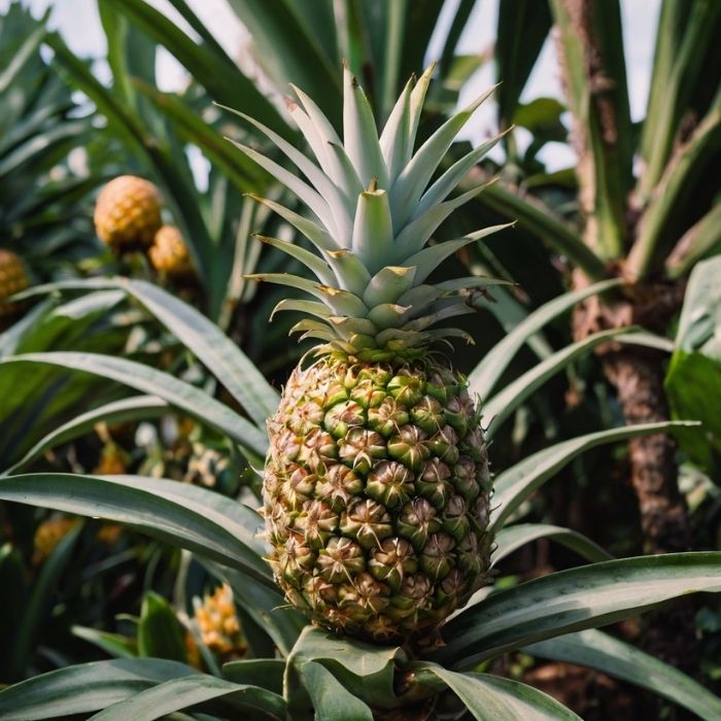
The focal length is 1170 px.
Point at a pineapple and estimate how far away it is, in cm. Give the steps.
Position in the image: (376, 381)
Edge pixels: (347, 72), (380, 641)
Apparent span = sqrt((380 - 347)**2 + (641 - 72)**2) = 570 px
True span ~ 31.5 cm
Depth = focal length * true span / apparent span = 1170 * 31.5 / 570 = 64.7 cm
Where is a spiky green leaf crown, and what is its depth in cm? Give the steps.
Position in the image: (373, 225)
Edge pixels: (346, 68), (383, 358)
Apparent span = sqrt((383 - 346)**2 + (358 - 68)**2) = 292 px
True span ~ 16.6 cm
Depth = focal length * true span / apparent span = 1170 * 16.6 / 292 = 66.5 cm
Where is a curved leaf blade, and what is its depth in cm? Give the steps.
Position in the image: (556, 460)
Edge pixels: (494, 495), (692, 421)
Apparent span = sqrt((692 - 494)**2 + (495 - 421)**2) = 211 px
True span ~ 12.8 cm
Depth = focal length * true span / apparent span = 1170 * 12.8 / 211 = 71.0 cm
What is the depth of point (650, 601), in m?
0.607
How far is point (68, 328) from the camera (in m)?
0.954
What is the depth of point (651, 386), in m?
0.910
